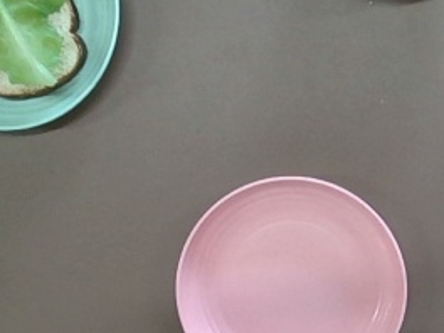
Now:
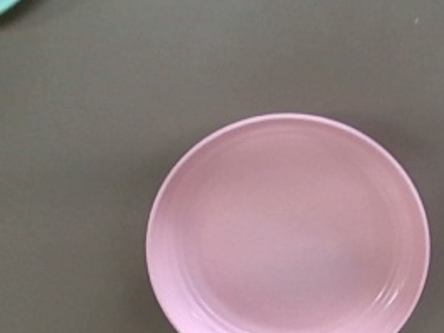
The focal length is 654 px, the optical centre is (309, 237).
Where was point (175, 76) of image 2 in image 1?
[197, 154]
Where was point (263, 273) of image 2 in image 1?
[272, 310]
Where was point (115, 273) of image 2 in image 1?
[151, 316]
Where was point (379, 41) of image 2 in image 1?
[353, 118]
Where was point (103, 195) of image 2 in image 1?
[141, 252]
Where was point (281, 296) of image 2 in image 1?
[288, 330]
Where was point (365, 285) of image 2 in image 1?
[357, 316]
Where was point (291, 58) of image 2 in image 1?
[286, 135]
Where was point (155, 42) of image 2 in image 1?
[181, 129]
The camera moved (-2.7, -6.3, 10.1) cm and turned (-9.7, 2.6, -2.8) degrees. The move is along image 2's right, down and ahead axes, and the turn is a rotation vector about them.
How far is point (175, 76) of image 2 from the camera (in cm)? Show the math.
Match in image 1: (197, 154)
Lens distortion: small
With the camera's turn undone = (197, 154) rotated by (9.7, -2.6, 2.8) degrees = (168, 30)
Parallax in y = 30 - 76 = -46 px
Pixels from centre = 30 - 237 = -207 px
Depth = (focal length × move down - pixels from centre × move ahead) / parallax = (654 × (-6.3) - (-207) × 10.1) / (-46) = (-4120.2 - (-2090.7)) / (-46) = -2029.5 / (-46) = 44.1 cm
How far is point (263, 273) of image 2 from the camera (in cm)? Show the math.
Match in image 1: (272, 310)
Lens distortion: small
With the camera's turn undone = (272, 310) rotated by (9.7, -2.6, 2.8) degrees = (241, 196)
Parallax in y = 196 - 273 = -77 px
Pixels from centre = 196 - 237 = -41 px
Depth = (focal length × move down - pixels from centre × move ahead) / parallax = (654 × (-6.3) - (-41) × 10.1) / (-77) = (-4120.2 - (-414.1)) / (-77) = -3706.1 / (-77) = 48.1 cm
